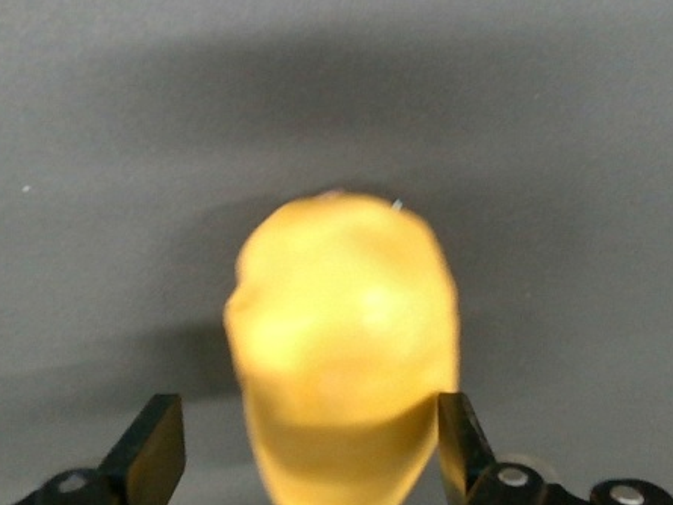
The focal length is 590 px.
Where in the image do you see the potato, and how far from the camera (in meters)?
(344, 366), 0.137 meters

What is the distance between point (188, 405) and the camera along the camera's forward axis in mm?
198

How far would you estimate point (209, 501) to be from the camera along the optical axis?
0.707 feet

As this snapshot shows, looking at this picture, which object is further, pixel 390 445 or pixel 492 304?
pixel 492 304

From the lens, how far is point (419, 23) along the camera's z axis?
16.0cm

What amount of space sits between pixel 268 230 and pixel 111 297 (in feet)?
0.195

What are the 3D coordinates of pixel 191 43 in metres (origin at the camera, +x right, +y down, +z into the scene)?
(-0.039, -0.056, 0.153)

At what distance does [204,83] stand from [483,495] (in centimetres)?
12.1

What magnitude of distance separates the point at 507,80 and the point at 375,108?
4.0 centimetres

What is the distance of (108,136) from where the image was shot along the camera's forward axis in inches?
6.30

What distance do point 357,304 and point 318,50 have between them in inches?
2.83

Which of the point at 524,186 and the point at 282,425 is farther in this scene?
the point at 524,186

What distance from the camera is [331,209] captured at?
6.11 inches

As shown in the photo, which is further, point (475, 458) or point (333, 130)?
point (333, 130)

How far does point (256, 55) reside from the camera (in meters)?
0.157

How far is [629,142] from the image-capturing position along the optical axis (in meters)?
0.183

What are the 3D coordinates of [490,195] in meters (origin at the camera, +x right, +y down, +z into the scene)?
(0.049, -0.018, 0.184)

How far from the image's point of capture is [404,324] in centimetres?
14.0
